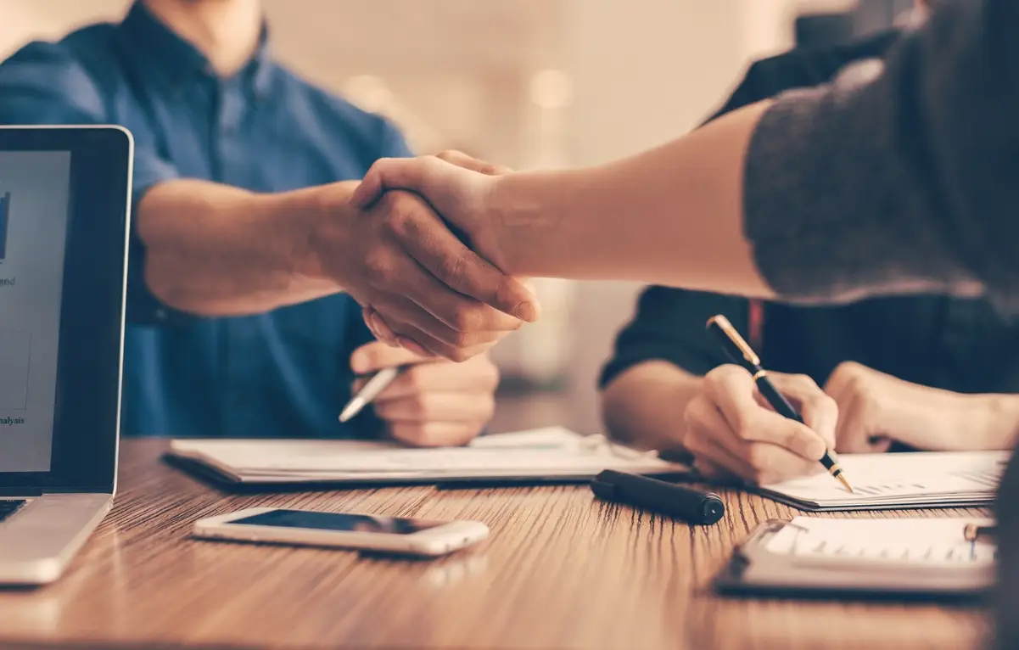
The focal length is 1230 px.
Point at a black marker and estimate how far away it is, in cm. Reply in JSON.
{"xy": [658, 496], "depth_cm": 62.1}
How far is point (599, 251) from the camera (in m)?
0.572
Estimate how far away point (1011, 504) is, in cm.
40.3
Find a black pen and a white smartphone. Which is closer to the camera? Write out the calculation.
Black pen: pixel (764, 383), depth ~ 70.2 cm
White smartphone: pixel (343, 529), depth ~ 55.7 cm
Compare the depths: 55.7 < 70.2
Closer to the camera: white smartphone
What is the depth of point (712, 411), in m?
0.713
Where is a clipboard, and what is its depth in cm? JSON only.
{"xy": [841, 577], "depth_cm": 48.1}
